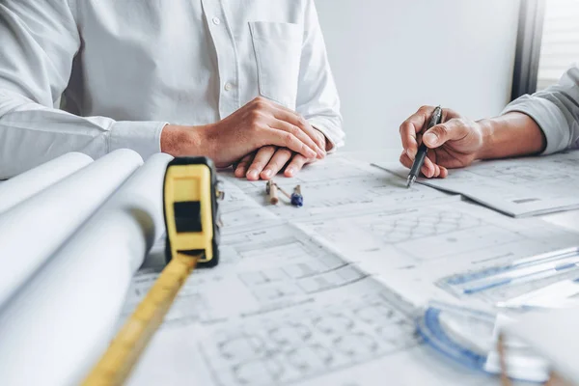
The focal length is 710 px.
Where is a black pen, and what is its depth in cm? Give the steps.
Pixel: (423, 150)
Edge pixels: (408, 187), (439, 106)
Apparent size = √((439 - 408)² + (187 - 106)²) = 87 px
True size ≈ 11.5 cm
Distance from the camera = focal length × true size / apparent size = 710 × 11.5 / 87 = 93.9 cm
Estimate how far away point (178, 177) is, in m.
0.64
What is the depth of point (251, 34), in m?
1.24
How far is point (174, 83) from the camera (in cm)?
118.7
